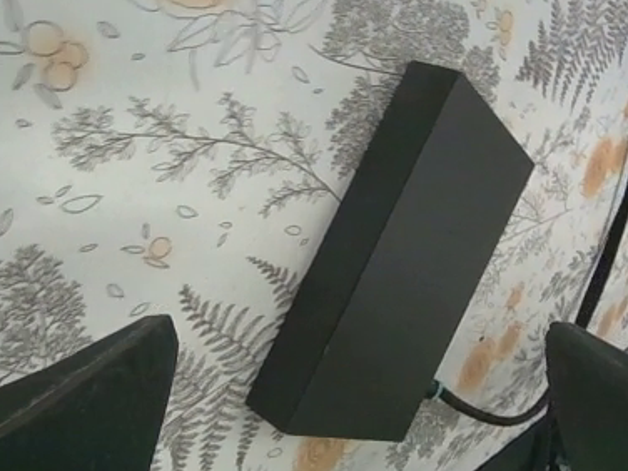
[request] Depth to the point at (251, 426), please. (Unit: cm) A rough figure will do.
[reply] 28
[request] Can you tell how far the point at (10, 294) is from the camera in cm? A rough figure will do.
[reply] 18
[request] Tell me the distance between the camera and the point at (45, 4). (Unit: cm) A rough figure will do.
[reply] 17
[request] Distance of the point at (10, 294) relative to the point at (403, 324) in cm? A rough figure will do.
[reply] 16
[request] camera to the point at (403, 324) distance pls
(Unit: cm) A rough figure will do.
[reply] 29
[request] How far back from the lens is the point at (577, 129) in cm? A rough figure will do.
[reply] 41
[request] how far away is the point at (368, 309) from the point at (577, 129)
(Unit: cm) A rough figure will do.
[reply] 23
